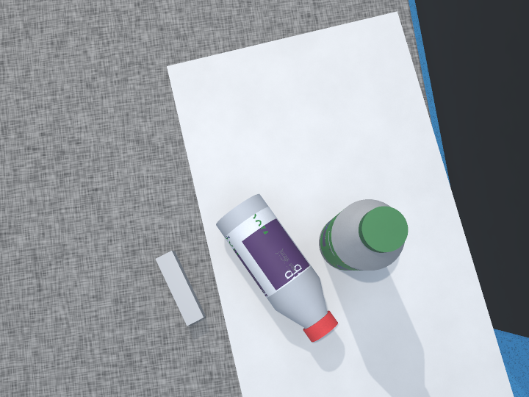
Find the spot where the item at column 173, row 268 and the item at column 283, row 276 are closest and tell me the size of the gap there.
50 millimeters

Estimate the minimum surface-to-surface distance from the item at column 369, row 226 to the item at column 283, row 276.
16 millimeters

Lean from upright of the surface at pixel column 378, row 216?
90°

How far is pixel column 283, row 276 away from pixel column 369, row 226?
134 millimeters

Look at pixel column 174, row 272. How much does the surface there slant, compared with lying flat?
0°

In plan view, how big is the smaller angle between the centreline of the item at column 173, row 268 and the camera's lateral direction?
63°

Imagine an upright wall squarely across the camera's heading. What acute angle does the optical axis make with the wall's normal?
82°

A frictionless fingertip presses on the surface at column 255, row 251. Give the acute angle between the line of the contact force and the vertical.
22°

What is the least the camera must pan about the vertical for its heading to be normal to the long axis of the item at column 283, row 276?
55°

